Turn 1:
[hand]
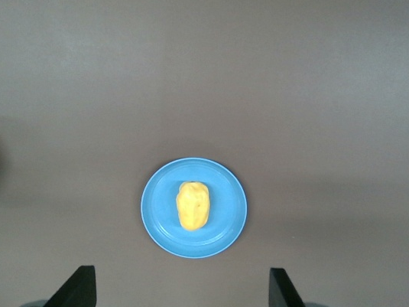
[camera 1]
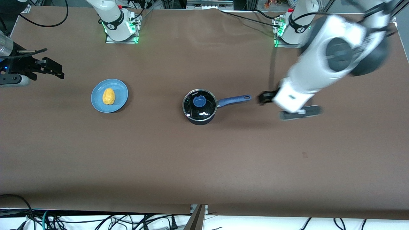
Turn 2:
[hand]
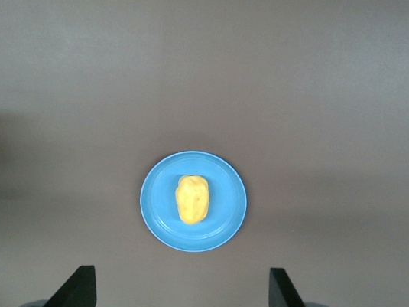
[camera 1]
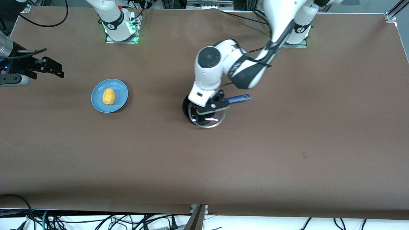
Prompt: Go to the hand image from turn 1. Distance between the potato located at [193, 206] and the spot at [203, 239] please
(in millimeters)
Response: 99

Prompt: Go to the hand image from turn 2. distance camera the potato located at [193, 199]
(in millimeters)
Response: 511

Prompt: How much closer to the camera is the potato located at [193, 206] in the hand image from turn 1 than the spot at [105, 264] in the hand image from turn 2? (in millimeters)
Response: 82

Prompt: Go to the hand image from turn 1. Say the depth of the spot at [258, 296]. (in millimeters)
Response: 593

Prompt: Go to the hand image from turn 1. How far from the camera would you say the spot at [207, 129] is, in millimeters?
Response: 545

